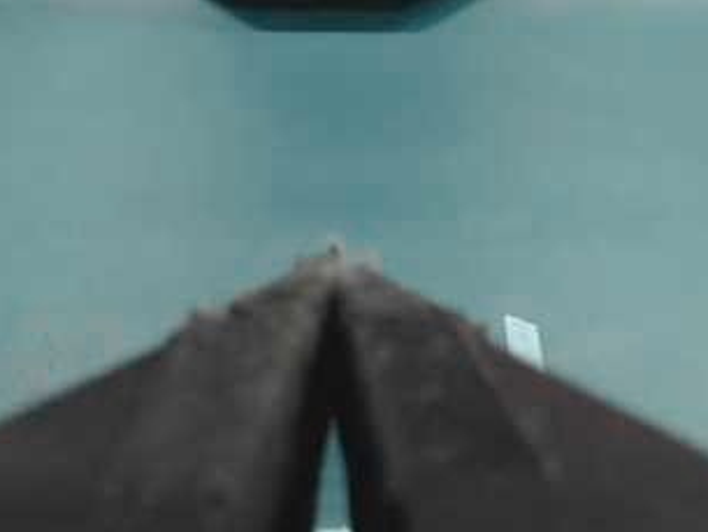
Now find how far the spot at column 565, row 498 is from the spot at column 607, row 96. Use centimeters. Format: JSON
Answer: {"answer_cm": 67.7}
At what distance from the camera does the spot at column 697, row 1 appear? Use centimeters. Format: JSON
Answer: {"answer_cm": 81.5}
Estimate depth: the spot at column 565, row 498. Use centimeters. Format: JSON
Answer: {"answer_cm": 7.2}
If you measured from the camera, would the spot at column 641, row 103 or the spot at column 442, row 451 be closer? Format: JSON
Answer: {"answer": "spot at column 442, row 451"}
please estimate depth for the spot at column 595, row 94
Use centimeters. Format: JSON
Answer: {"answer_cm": 73.2}
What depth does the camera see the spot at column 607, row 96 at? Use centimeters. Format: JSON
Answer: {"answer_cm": 73.2}
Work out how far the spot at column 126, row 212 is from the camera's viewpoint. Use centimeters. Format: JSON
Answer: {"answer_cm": 63.7}
